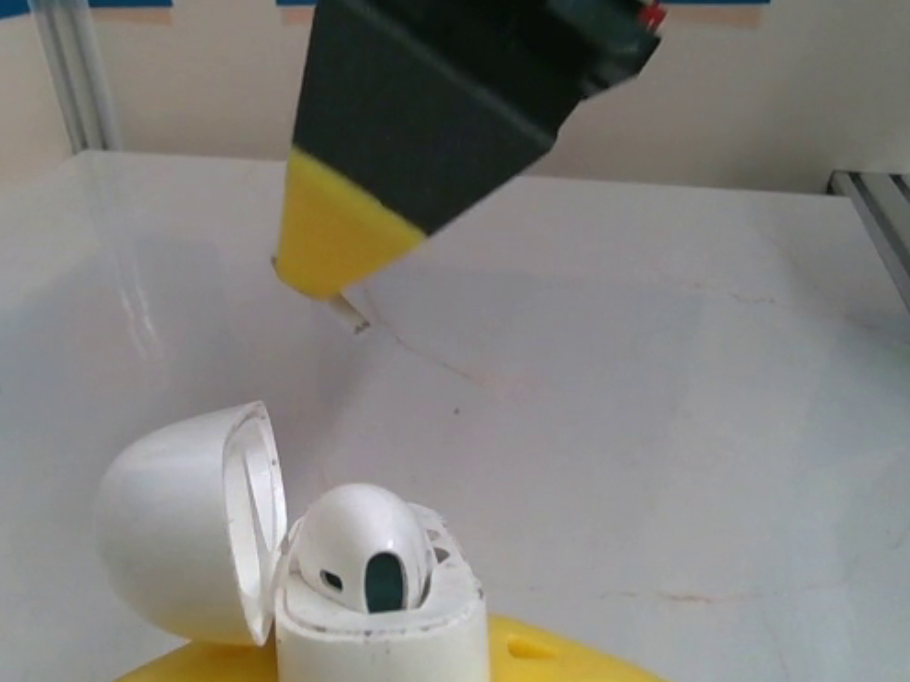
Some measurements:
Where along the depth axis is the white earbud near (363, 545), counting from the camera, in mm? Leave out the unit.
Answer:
65
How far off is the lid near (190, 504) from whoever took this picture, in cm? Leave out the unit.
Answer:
6
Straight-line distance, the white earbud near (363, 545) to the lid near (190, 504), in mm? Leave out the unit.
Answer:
16
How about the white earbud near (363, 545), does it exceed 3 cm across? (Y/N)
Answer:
N
